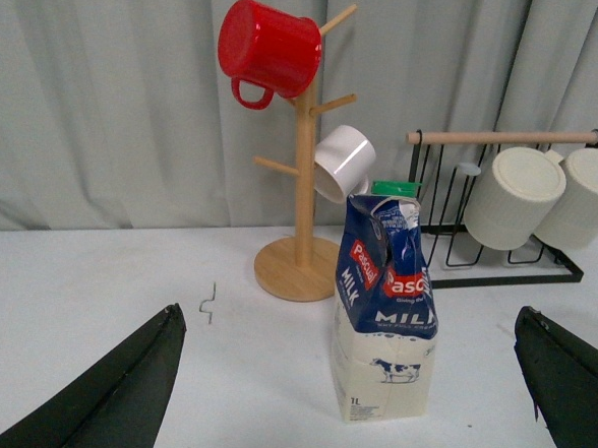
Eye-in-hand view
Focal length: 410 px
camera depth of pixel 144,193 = 56.2 centimeters
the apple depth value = Apple not found
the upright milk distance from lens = 28.3 centimeters
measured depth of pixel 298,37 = 34.0 centimeters
